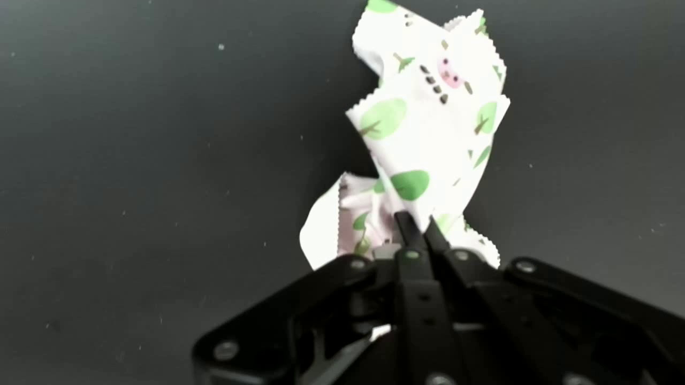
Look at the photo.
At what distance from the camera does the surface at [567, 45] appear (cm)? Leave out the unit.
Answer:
20.9
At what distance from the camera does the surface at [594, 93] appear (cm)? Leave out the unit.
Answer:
22.1
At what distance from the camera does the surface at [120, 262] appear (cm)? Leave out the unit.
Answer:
24.2
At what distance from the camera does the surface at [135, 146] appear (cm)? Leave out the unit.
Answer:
21.3
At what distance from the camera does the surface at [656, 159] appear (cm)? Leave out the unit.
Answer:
24.2
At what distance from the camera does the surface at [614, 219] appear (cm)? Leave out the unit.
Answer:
25.8
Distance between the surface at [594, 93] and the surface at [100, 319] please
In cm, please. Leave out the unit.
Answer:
33.4
